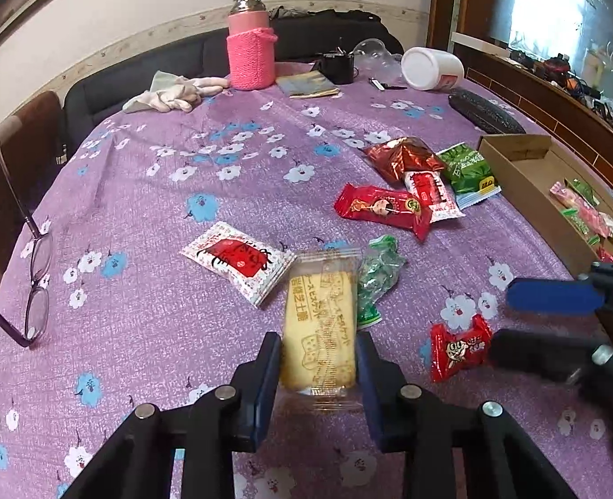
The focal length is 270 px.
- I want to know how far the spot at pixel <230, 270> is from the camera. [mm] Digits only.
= 156
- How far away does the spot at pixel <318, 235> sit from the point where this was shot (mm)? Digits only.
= 186
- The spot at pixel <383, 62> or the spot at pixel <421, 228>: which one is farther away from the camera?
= spot at pixel <383, 62>
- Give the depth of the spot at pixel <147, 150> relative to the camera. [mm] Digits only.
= 281
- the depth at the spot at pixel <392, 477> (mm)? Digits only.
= 89
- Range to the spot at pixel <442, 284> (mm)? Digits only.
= 158
